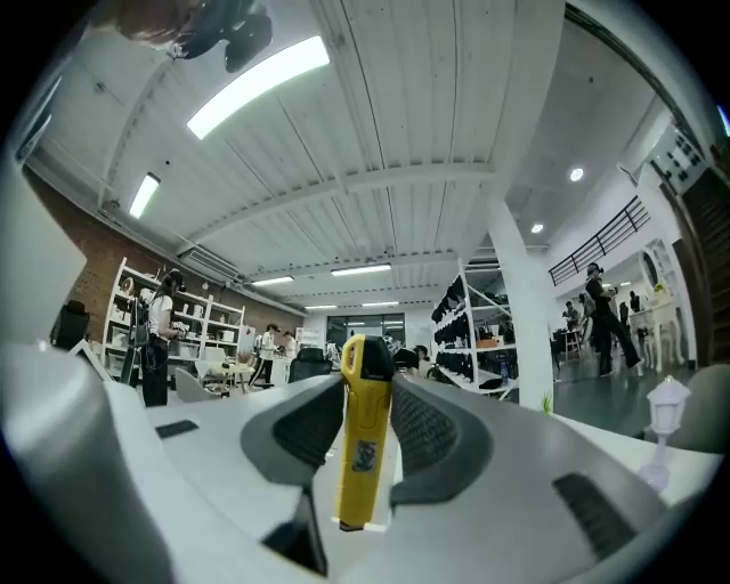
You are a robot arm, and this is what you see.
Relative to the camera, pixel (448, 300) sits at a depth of 2.39 m.
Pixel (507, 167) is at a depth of 1.25 m.
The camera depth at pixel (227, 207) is 2.06 m.
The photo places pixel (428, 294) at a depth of 5.02 m.
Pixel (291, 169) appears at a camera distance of 1.68 m.
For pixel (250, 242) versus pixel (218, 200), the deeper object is pixel (250, 242).
